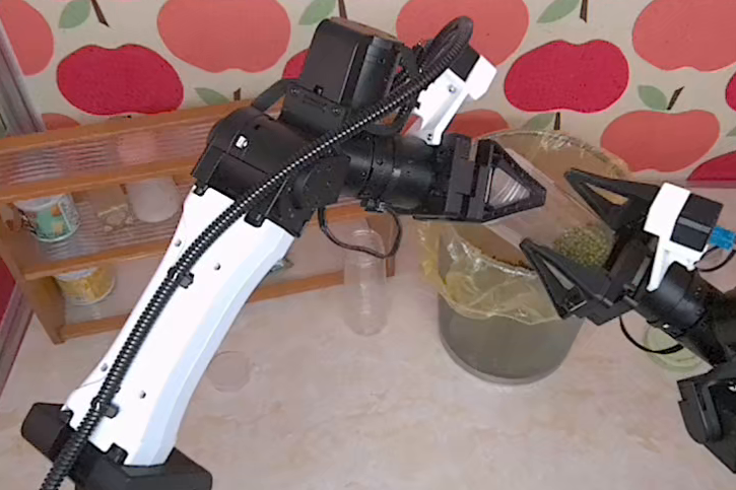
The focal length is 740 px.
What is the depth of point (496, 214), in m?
0.582
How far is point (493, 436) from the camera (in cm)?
95.2
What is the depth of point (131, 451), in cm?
46.1
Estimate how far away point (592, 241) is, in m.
0.669
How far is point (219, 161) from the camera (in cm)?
48.6
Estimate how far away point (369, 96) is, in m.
0.529
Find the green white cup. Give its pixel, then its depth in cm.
(56, 218), 92.9 cm
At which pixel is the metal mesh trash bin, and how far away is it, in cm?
(489, 348), 100.0 cm
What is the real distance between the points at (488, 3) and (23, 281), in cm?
71.4
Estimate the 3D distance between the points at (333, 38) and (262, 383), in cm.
60.0
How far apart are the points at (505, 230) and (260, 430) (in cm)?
47.4
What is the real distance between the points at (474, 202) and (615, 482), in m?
0.519
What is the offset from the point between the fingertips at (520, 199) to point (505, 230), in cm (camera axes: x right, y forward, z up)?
-1.3, -0.1, -2.7
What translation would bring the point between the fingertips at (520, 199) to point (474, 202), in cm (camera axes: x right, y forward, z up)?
-5.1, -8.0, -0.8
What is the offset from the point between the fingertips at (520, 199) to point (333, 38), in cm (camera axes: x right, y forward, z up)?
-15.6, -13.8, 10.0
